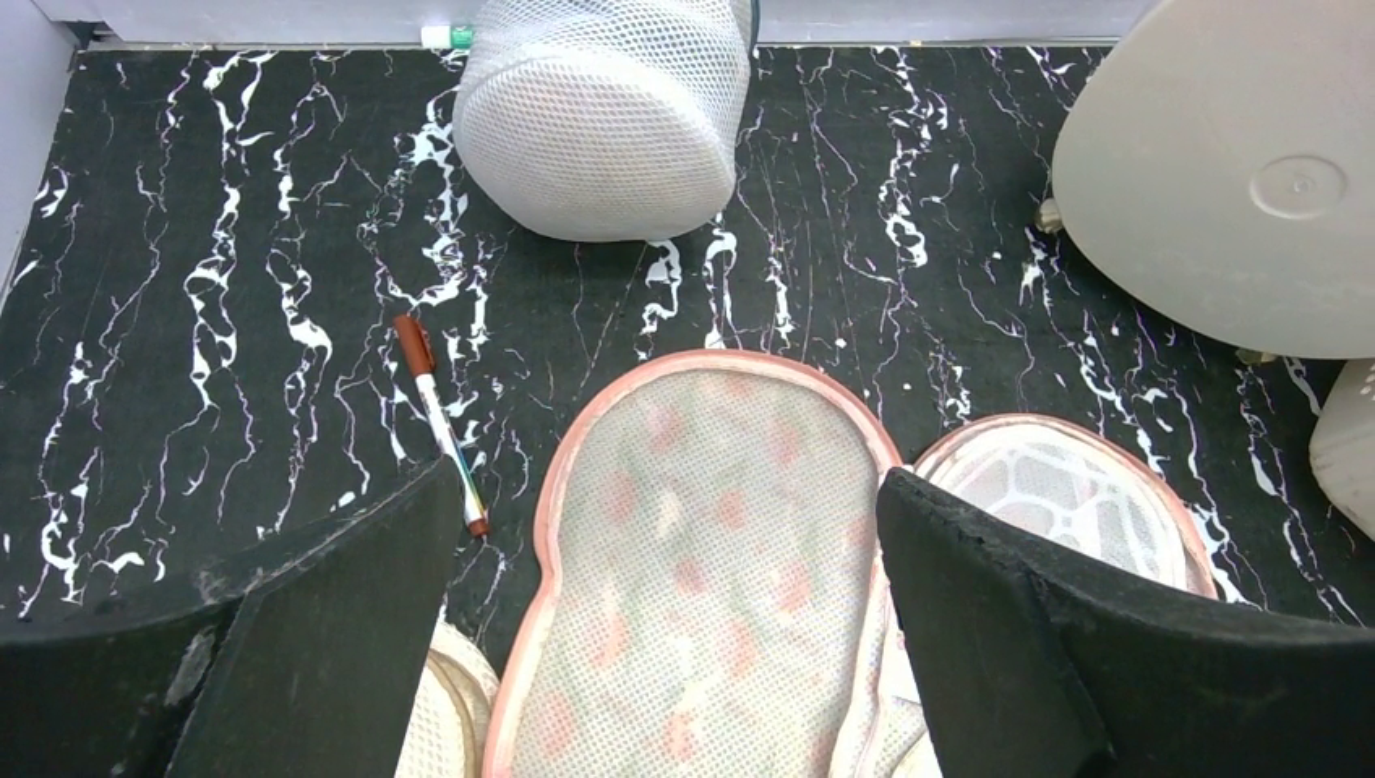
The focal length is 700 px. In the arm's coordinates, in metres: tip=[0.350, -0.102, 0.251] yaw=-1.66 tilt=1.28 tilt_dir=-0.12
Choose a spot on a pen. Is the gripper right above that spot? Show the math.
Pen: at (412, 336)
Spot straight below the gripper: (632, 610)
Error right in the picture: about -0.134 m
Error up in the picture: about 0.151 m
Picture right, in the arm's axes = (cos(yaw), sin(yaw)) = (cos(-1.66), sin(-1.66)) = (-0.089, -0.996)
Picture up, in the arm's axes = (-sin(yaw), cos(yaw)) = (0.996, -0.089)
Move = error right * picture right + error up * picture up = -0.134 * (-0.089, -0.996) + 0.151 * (0.996, -0.089) = (0.162, 0.120) m
Target = tip + move = (0.350, -0.102) + (0.162, 0.120) = (0.512, 0.018) m
Distance to move = sqrt(0.162^2 + 0.120^2) = 0.202 m
Lined up (within 0.02 m)? 0.202 >= 0.02, so no
